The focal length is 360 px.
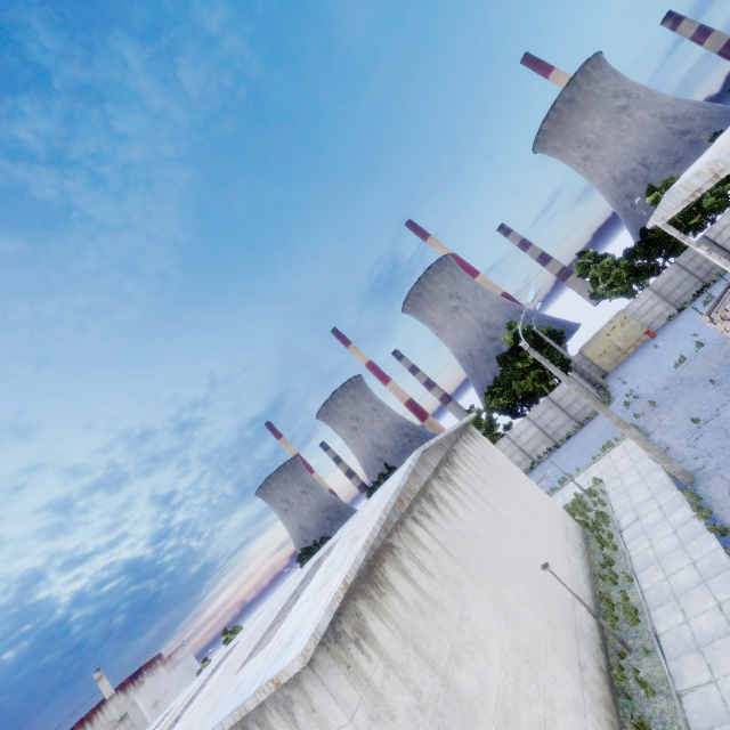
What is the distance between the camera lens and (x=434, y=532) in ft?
38.1

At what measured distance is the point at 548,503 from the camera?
62.2 feet

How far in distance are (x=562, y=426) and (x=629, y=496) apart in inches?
660

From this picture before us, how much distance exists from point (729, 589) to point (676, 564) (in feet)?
7.30

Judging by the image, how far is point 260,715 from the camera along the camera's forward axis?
7.33m

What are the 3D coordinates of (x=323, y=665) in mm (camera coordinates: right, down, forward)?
(-769, 5549, 6738)

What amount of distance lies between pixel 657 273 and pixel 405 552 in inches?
1736

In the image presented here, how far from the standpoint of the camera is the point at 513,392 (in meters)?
38.9

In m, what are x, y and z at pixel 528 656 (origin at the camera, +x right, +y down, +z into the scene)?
(4.47, 7.95, 9.96)

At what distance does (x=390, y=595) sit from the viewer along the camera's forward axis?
879cm

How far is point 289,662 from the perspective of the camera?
6293 mm

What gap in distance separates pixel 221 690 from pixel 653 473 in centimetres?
2034

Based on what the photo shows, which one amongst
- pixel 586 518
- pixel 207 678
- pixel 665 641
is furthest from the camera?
pixel 586 518

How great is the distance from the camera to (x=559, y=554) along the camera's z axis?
15438mm

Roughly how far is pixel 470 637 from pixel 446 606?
0.85 metres

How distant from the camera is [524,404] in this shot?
3966 cm

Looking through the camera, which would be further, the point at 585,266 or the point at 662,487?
the point at 585,266

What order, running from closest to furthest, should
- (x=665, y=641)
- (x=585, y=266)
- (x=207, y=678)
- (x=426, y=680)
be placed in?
(x=426, y=680) → (x=665, y=641) → (x=207, y=678) → (x=585, y=266)

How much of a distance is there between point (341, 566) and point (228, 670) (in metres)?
7.34

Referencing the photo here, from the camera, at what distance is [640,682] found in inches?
405

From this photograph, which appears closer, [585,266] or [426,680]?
[426,680]

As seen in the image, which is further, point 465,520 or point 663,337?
point 663,337

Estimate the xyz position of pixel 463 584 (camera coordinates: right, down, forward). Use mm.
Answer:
(2864, 6373, 10594)
